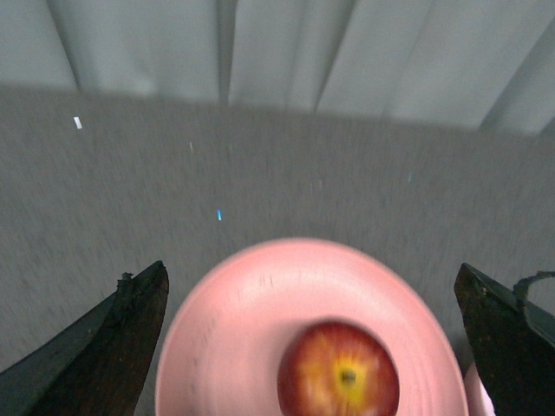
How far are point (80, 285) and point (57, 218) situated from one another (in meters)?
0.081

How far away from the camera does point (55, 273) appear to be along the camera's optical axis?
0.992 ft

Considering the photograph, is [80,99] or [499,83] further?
[499,83]

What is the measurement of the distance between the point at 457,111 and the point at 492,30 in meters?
0.120

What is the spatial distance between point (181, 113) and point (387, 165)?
0.286 metres

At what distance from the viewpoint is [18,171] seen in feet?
1.198

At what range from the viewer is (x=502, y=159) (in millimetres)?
525

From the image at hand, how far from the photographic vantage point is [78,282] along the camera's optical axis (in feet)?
0.984

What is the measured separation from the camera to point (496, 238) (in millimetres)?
418

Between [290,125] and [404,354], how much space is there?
32.3 cm

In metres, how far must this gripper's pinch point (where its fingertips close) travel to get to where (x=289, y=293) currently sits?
0.218

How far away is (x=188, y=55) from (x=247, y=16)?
0.294ft

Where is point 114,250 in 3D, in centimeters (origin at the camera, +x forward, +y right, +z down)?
(32.5, -15.3, 3.5)

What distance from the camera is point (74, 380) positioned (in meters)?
0.062

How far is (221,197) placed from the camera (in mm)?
385

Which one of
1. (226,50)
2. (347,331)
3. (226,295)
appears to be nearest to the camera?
(347,331)

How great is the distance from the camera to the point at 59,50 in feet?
1.374

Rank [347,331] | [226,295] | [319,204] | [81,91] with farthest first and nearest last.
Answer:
[81,91]
[319,204]
[226,295]
[347,331]

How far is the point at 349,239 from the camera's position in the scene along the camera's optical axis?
375 mm

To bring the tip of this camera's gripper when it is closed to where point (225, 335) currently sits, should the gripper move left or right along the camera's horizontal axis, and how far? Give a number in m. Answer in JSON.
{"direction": "left", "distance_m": 0.052}

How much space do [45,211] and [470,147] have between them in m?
0.569

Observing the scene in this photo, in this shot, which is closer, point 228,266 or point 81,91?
point 228,266

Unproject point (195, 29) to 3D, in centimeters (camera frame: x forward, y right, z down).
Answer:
(40.3, -9.6, -21.6)

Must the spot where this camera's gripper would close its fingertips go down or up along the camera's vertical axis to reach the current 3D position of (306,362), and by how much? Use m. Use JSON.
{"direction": "down", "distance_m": 0.075}

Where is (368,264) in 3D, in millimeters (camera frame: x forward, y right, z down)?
(324, 85, 48)

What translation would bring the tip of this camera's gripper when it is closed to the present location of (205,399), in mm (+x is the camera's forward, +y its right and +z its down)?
(150, -62, 118)

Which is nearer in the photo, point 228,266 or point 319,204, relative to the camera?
point 228,266
